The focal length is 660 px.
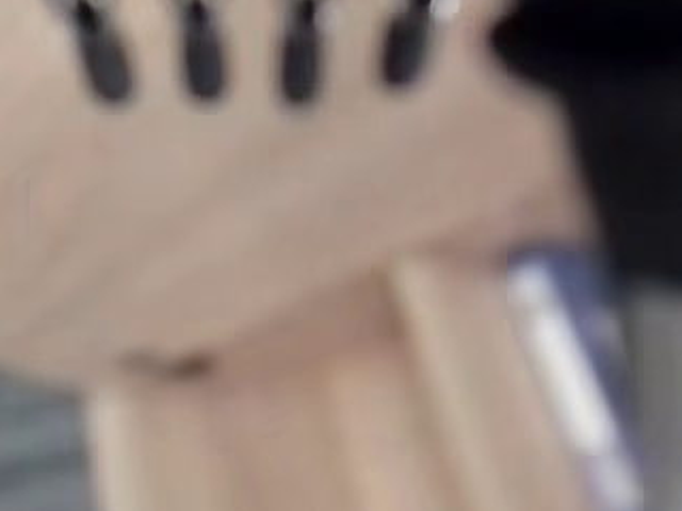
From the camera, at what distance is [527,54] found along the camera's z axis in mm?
79

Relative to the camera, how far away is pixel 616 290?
102mm

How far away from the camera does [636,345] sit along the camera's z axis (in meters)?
0.107

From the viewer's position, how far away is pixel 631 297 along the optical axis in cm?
10.1

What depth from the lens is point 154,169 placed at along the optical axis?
43.3 centimetres

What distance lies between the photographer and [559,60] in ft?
0.253

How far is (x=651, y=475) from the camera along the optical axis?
13.3 centimetres

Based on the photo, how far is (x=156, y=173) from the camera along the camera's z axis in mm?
436
